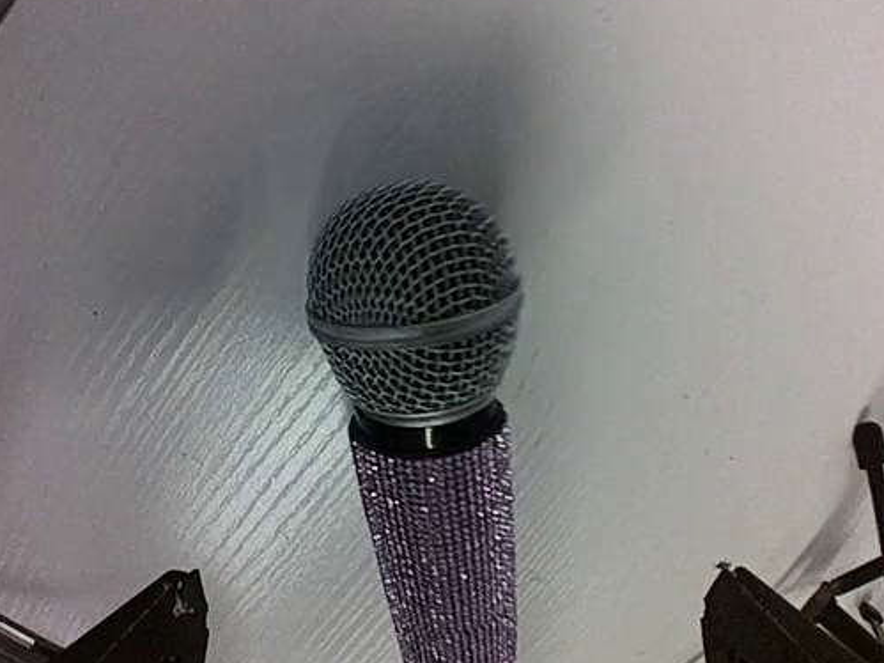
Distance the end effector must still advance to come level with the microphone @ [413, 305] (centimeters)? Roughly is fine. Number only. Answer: 5
